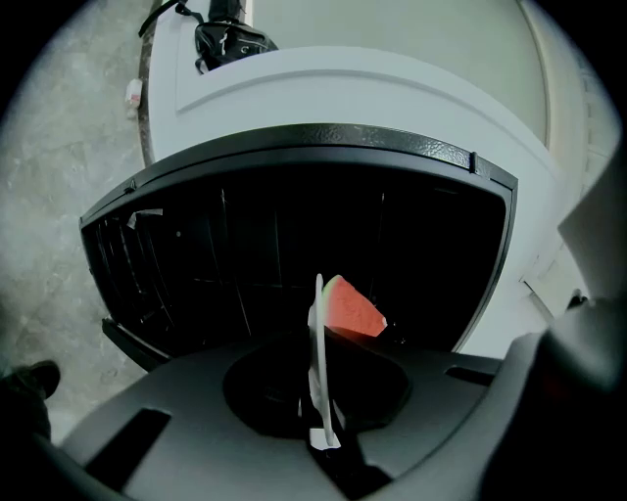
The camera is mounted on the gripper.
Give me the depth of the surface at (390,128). 9.1 centimeters.
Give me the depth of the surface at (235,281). 49.2 centimeters.
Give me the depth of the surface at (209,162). 10.4 centimeters.
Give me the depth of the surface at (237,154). 10.3 centimeters.
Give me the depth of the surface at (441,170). 9.6 centimeters.
